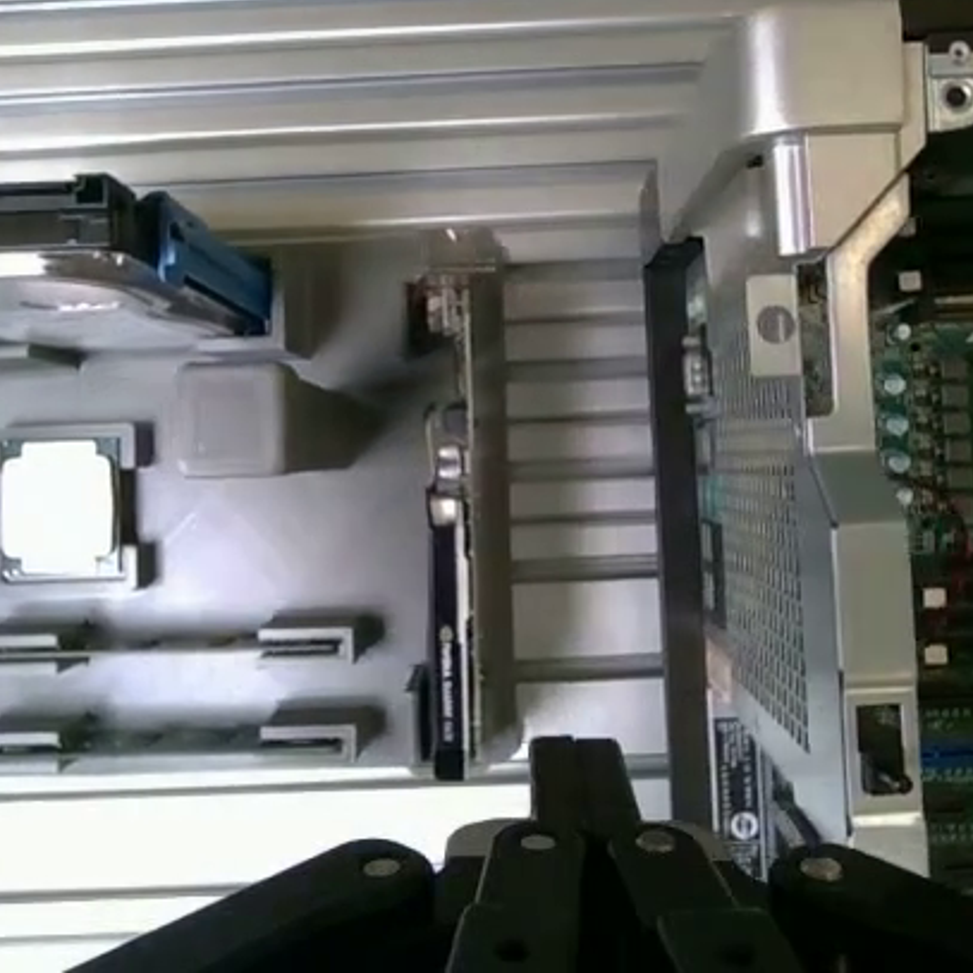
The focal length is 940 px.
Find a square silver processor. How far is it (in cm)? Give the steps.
Position in the image: (63, 493)
Edges: (68, 429), (68, 579)
Apparent size = 579 - 429 = 150 px
Real size ~ 5.8 cm
Distance = focal length * real size / apparent size = 940 * 5.8 / 150 = 36.3 cm
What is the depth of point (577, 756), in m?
0.141
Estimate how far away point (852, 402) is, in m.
0.223
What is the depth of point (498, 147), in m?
0.386
